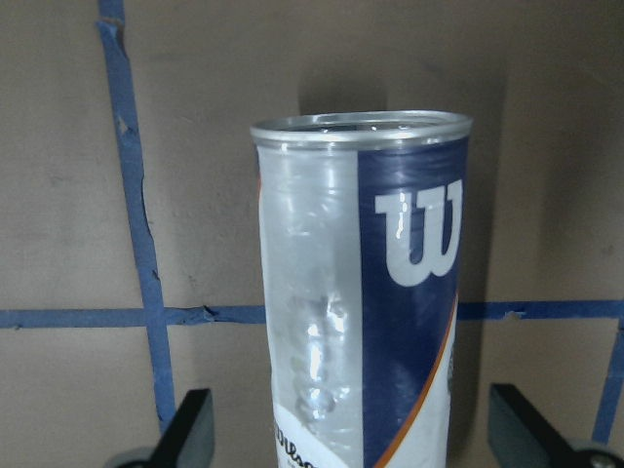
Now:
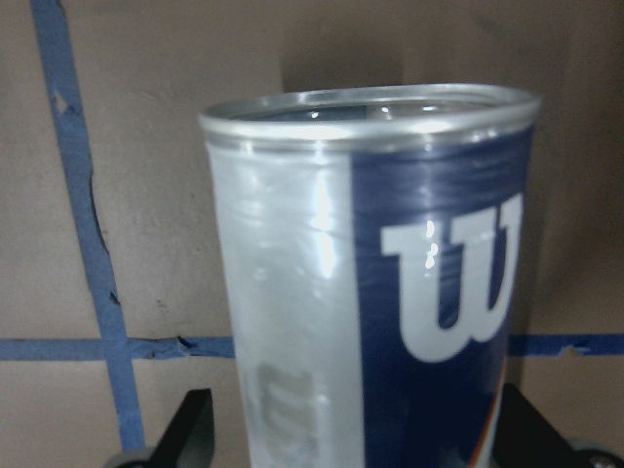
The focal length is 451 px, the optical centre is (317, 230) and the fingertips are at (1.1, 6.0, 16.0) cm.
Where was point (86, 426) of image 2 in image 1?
[127, 383]
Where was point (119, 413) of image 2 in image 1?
[154, 372]
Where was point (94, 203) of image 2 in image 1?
[143, 200]
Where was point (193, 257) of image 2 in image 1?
[217, 242]
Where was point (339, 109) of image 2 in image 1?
[340, 127]
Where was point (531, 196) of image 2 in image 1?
[472, 188]
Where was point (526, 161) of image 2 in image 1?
[463, 159]
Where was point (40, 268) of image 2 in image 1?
[99, 251]
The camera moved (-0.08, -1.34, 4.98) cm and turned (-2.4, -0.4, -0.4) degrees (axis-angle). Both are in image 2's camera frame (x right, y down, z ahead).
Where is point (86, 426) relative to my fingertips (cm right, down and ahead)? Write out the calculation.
In image 1: (127, 383)
Lens distortion: small
Corrected for the turn = (127, 383) rotated by (2.4, 0.4, 0.4) degrees = (132, 361)
Shift in y = 361 - 426 = -65 px
Pixels from centre = 361 - 230 = 131 px
Depth = (focal length * move down - pixels from centre * move ahead) / shift = (451 * (-1.34) - 131 * 4.98) / (-65) = (-604.34 - 652.38) / (-65) = -1256.72 / (-65) = 19.3 cm
Right of the camera = (x - centre x) * depth / focal length = (86 - 317) * 19.3 / 451 = -9.9 cm
Down from the camera = (y - centre y) * depth / focal length = (426 - 230) * 19.3 / 451 = 8.4 cm
Offset = (right, down, depth) - fingertips = (-9.9, 8.4, 19.3) - (1.1, 6.0, 16.0) = (-11.0, 2.4, 3.3) cm
Would closing now pinch that exact spot? no
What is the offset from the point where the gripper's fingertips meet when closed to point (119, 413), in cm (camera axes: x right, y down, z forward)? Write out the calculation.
In image 1: (154, 372)
Lens distortion: small
Corrected for the turn = (154, 372) rotated by (2.4, 0.4, 0.4) degrees = (159, 350)
Shift in y = 350 - 413 = -63 px
Pixels from centre = 350 - 230 = 120 px
Depth = (focal length * move down - pixels from centre * move ahead) / shift = (451 * (-1.34) - 120 * 4.98) / (-63) = (-604.34 - 597.6) / (-63) = -1201.94 / (-63) = 19.1 cm
Right of the camera = (x - centre x) * depth / focal length = (119 - 317) * 19.1 / 451 = -8.4 cm
Down from the camera = (y - centre y) * depth / focal length = (413 - 230) * 19.1 / 451 = 7.8 cm
Offset = (right, down, depth) - fingertips = (-8.4, 7.8, 19.1) - (1.1, 6.0, 16.0) = (-9.5, 1.8, 3.1) cm
Would closing now pinch that exact spot? no
